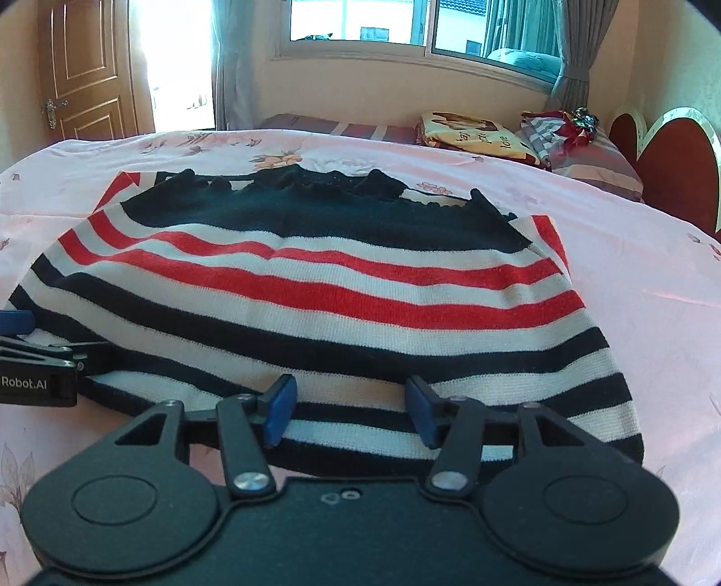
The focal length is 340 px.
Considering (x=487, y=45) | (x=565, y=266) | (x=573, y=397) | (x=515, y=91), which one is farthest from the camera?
(x=487, y=45)

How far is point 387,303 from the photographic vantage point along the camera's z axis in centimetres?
19.4

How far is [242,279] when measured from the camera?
0.191 meters

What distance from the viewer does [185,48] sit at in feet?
7.425

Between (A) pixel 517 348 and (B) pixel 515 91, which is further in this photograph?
(B) pixel 515 91

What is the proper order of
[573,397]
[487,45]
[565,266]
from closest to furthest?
[573,397]
[565,266]
[487,45]

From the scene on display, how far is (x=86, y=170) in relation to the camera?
0.408 meters

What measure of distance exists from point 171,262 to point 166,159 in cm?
32.4

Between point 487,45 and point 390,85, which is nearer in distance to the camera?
point 390,85

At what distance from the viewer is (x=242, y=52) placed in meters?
1.342

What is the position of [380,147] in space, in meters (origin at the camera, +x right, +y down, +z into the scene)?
(0.037, -0.227, 0.433)

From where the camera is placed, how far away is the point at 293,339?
172 mm

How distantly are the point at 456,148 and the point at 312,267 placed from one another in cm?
114.3

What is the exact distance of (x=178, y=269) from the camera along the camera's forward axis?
18.8 centimetres

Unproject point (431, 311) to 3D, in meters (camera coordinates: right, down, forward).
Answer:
(0.046, 0.002, 0.194)

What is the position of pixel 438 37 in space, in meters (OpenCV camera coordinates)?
(0.455, -1.466, 1.331)

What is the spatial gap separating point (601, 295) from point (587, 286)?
16 millimetres

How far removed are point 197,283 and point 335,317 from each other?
0.281 feet

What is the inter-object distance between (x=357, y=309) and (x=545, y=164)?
1299 mm

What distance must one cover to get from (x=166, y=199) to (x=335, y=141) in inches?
10.16

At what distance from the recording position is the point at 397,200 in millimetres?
303

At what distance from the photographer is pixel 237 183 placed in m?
0.320
